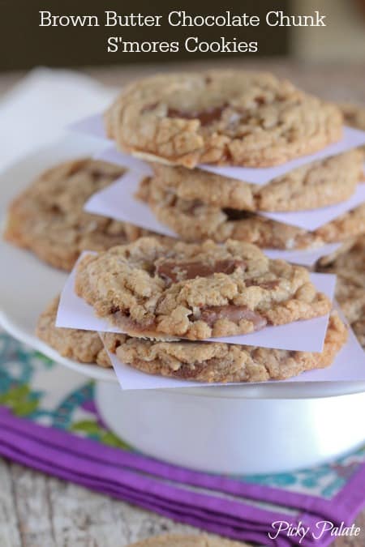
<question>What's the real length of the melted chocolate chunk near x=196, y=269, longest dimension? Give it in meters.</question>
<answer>0.032 meters</answer>
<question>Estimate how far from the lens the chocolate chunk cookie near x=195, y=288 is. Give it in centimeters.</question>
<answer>43.4 centimeters</answer>
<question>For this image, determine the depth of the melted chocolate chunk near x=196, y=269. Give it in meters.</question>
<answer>0.450 meters</answer>
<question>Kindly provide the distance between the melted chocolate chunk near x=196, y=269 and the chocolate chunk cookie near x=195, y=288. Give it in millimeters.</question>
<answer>17 millimeters</answer>
